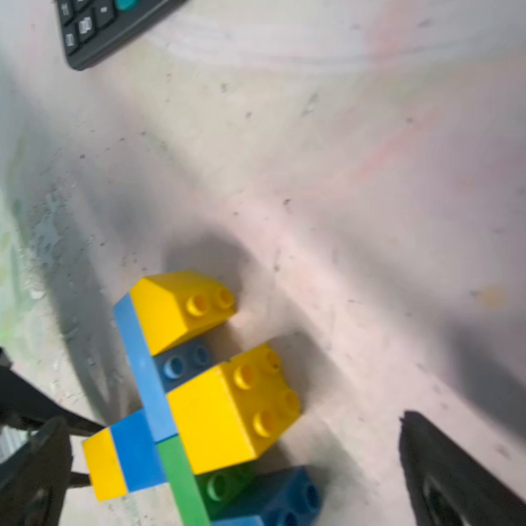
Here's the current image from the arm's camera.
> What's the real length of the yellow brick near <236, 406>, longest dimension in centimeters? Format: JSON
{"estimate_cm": 4.7}
